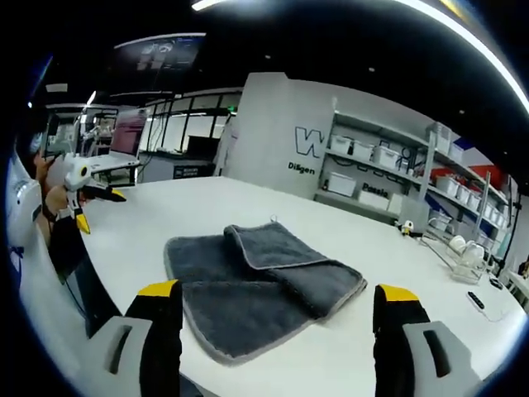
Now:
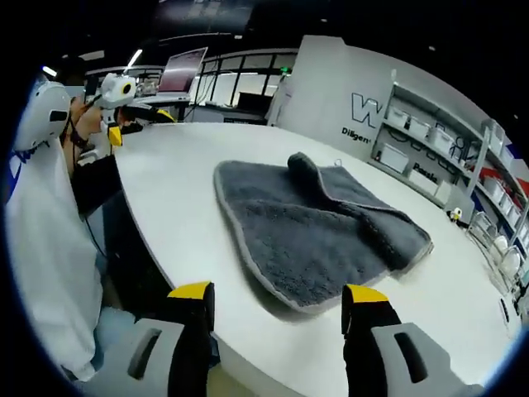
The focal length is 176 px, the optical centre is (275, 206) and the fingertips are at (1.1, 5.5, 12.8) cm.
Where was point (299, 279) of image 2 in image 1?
[232, 339]
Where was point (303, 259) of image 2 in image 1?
[235, 324]
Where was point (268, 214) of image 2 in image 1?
[207, 293]
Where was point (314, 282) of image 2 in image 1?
[243, 340]
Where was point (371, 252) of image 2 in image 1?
[294, 308]
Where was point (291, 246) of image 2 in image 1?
[225, 316]
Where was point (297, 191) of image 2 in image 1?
[231, 262]
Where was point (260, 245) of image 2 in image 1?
[203, 318]
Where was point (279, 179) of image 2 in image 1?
[218, 250]
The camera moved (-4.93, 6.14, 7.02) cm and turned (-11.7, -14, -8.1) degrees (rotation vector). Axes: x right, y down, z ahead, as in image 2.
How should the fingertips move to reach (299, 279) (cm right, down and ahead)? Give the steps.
Same point in image 1: (232, 339)
Lens distortion: too large to triangulate
Estimated depth ~ 14.2 cm
Right of the camera ~ 2.1 cm
Down from the camera ~ 6.3 cm
From the fingertips = (right, down, depth) - fingertips = (2.1, 6.3, 14.2) - (1.1, 5.5, 12.8) = (1.0, 0.8, 1.4) cm
If I closed now, would that point be between the fingertips? maybe
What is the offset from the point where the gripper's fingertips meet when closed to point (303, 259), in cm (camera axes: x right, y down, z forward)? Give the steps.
Same point in image 1: (235, 324)
Lens distortion: too large to triangulate
Estimated depth ~ 16.6 cm
Right of the camera ~ 2.8 cm
Down from the camera ~ 5.2 cm
From the fingertips = (right, down, depth) - fingertips = (2.8, 5.2, 16.6) - (1.1, 5.5, 12.8) = (1.7, -0.3, 3.8) cm
If I closed now, would that point be between the fingertips? no
